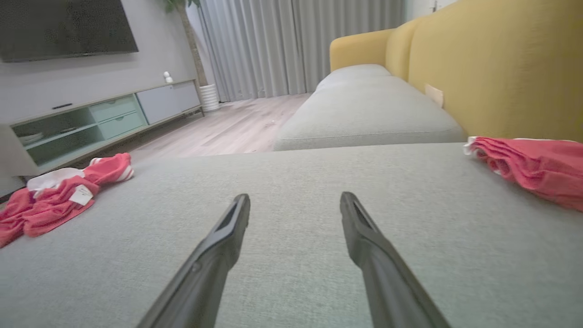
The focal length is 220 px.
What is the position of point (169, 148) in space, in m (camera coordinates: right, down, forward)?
(-1.122, -0.306, 2.041)

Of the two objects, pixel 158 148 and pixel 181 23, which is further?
pixel 181 23

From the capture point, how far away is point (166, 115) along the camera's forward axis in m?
2.514

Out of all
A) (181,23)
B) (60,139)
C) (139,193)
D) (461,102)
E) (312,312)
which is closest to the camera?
(312,312)

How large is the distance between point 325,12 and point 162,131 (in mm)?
2796

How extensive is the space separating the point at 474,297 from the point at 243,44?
14.016 ft

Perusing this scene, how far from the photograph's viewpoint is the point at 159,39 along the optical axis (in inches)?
111.51

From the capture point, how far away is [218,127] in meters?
2.477

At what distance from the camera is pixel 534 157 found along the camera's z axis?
22.8 cm

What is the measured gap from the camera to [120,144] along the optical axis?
2409 millimetres

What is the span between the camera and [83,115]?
1.808 m

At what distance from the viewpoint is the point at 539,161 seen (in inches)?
8.78

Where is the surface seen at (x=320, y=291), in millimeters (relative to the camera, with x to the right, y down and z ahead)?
(24, 93, 191)

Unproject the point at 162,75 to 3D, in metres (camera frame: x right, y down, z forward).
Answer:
(-1.695, -1.398, 2.905)

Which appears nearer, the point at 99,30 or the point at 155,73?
the point at 99,30

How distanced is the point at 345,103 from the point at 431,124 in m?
0.318

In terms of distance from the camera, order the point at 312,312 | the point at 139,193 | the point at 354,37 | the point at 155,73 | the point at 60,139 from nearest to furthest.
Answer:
the point at 312,312 → the point at 139,193 → the point at 60,139 → the point at 354,37 → the point at 155,73

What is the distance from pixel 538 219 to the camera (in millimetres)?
214

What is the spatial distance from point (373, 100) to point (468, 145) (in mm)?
547

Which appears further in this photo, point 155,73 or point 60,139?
point 155,73

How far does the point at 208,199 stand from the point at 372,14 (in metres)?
3.821

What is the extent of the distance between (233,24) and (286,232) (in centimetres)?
425.1

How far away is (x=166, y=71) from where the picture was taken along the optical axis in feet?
9.755
